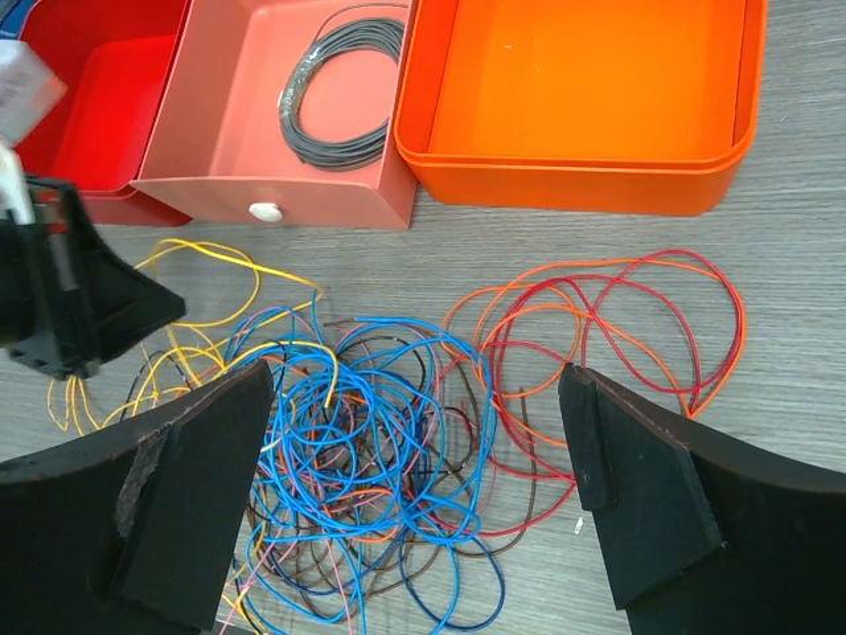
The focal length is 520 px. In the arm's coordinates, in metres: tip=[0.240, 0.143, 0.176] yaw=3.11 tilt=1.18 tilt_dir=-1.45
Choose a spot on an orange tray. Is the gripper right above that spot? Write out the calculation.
Orange tray: at (569, 105)
Going straight down, the gripper lands at: (515, 422)
Offset right in the image ≈ 0.044 m
Offset up in the image ≈ 0.195 m
Image right, in the arm's axes = (cos(yaw), sin(yaw)) = (cos(3.11), sin(3.11)) = (-1.000, 0.032)
Image up, in the arm's axes = (-sin(yaw), cos(yaw)) = (-0.032, -1.000)
Move = offset right × image right + offset up × image up = 0.044 × (-1.000, 0.032) + 0.195 × (-0.032, -1.000) = (-0.050, -0.194) m
New position = tip + move = (0.240, 0.143) + (-0.050, -0.194) = (0.190, -0.051) m
Length of the move = √((-0.050)² + (-0.194)²) = 0.200 m
Lined up (within 0.02 m)? 0.200 ≥ 0.02, so no
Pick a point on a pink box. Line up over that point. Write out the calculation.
Pink box: at (218, 158)
Going straight down, the gripper lands at: (515, 422)
Offset right in the image ≈ -0.224 m
Offset up in the image ≈ 0.209 m
Image right, in the arm's axes = (cos(yaw), sin(yaw)) = (cos(3.11), sin(3.11)) = (-1.000, 0.032)
Image up, in the arm's axes = (-sin(yaw), cos(yaw)) = (-0.032, -1.000)
Move = offset right × image right + offset up × image up = -0.224 × (-1.000, 0.032) + 0.209 × (-0.032, -1.000) = (0.217, -0.216) m
New position = tip + move = (0.240, 0.143) + (0.217, -0.216) = (0.457, -0.073) m
Length of the move = √(0.217² + (-0.216)²) = 0.306 m
Lined up before the move (within 0.02 m)? 0.306 ≥ 0.02, so no
